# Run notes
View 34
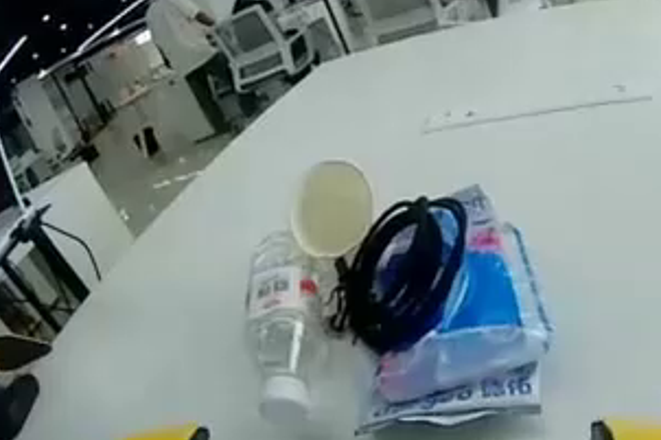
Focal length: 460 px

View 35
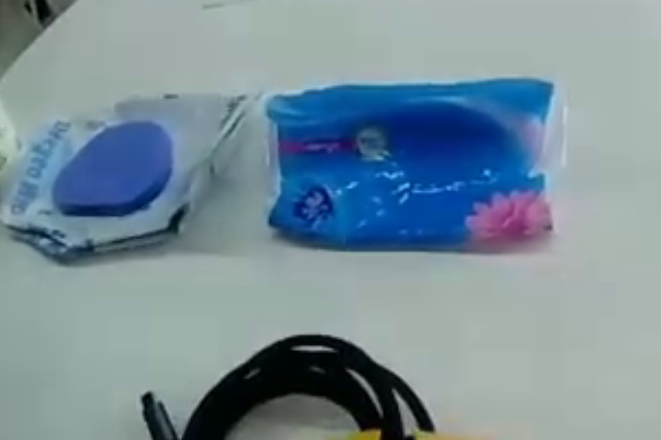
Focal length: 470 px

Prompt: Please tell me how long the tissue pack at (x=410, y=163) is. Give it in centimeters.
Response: 13.0 cm

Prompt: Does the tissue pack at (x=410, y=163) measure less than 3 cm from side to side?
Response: No

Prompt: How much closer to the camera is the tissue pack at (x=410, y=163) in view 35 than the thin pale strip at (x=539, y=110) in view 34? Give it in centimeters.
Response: 31.2 cm

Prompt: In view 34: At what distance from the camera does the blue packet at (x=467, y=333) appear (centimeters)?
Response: 24.1 cm

